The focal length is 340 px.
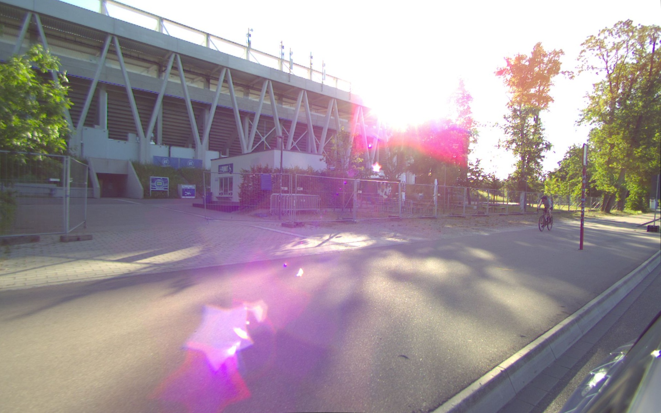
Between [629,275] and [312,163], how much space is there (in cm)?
1885

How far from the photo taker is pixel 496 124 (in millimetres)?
42864

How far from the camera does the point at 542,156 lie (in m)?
43.3

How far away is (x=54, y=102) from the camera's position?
9440 millimetres

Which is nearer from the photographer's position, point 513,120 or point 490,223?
point 490,223

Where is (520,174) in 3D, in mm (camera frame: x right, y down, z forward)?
(22989, -3185, 40480)

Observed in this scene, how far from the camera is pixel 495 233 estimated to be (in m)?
13.3

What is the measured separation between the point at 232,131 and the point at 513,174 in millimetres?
52663

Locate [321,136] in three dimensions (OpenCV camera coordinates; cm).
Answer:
(-104, -1315, 7059)

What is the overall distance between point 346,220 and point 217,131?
61.5 metres

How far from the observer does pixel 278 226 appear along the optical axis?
42.3 feet

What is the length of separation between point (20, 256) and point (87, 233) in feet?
10.8

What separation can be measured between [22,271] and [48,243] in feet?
9.55

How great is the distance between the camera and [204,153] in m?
53.7

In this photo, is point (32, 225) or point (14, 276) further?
point (32, 225)

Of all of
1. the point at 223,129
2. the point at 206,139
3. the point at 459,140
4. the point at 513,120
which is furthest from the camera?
the point at 223,129

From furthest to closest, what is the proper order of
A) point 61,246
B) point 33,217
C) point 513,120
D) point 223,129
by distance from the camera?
point 223,129
point 513,120
point 33,217
point 61,246

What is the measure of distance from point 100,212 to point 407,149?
3277 cm

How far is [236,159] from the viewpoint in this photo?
25.6 meters

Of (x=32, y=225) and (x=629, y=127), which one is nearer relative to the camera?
(x=32, y=225)

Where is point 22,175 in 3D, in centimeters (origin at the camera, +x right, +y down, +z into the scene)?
(-845, -74, 950)

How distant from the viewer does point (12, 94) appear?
30.1ft

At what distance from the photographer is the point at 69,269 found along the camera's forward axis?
5478 millimetres
